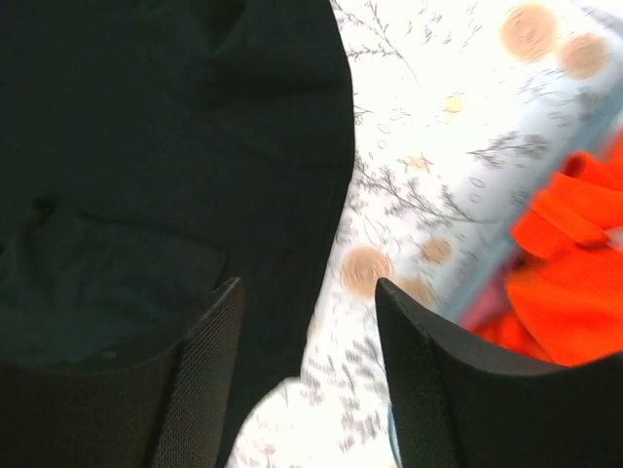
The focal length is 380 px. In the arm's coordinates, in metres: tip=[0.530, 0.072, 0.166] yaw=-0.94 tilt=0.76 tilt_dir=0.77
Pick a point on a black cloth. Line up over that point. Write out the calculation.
Black cloth: at (193, 119)
Spot straight below the gripper: (334, 239)
Offset right in the image ≈ -0.110 m
Offset up in the image ≈ 0.092 m
Image right, in the arm's axes = (cos(yaw), sin(yaw)) = (cos(-0.94), sin(-0.94)) = (0.590, -0.808)
Image up, in the arm's axes = (-sin(yaw), cos(yaw)) = (0.808, 0.590)
Move = offset right · image right + offset up · image up = -0.110 · (0.590, -0.808) + 0.092 · (0.808, 0.590) = (0.009, 0.143) m
New position = tip + move = (0.530, 0.072) + (0.009, 0.143) = (0.539, 0.215) m
Distance to move = √(0.009² + 0.143²) = 0.143 m
Lined up already (within 0.02 m)? 0.143 ≥ 0.02, so no
